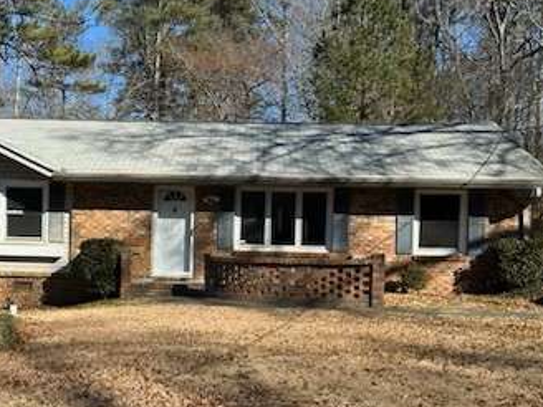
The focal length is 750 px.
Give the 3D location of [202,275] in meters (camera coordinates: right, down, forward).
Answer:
(-1.52, 1.59, 16.31)

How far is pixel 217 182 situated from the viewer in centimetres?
1615

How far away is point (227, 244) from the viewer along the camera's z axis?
16342 millimetres

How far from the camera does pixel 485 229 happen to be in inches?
662

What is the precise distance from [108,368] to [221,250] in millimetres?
8759

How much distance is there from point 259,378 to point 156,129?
12.9 meters

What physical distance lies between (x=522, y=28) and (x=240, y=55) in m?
11.2

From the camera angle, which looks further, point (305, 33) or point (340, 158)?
point (305, 33)

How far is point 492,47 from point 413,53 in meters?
8.50

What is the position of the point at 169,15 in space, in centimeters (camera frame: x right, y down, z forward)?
(-460, -838, 3392)

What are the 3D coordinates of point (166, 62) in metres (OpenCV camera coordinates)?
(-4.96, -6.61, 35.31)

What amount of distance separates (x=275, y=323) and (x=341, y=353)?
2.34 m

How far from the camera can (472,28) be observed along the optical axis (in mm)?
32227

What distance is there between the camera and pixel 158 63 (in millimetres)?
34542

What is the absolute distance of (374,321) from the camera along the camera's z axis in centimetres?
1148

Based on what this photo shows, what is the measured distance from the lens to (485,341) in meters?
10.0

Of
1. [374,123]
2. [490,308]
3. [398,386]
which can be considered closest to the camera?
[398,386]

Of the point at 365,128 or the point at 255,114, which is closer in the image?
the point at 365,128

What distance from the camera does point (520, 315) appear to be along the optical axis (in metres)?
13.4

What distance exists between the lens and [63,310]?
45.0ft

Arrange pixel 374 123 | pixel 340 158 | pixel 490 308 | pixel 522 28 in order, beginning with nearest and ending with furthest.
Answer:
pixel 490 308 < pixel 340 158 < pixel 374 123 < pixel 522 28

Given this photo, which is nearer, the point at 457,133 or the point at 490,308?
the point at 490,308

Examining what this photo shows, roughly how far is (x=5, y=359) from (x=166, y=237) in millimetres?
8430
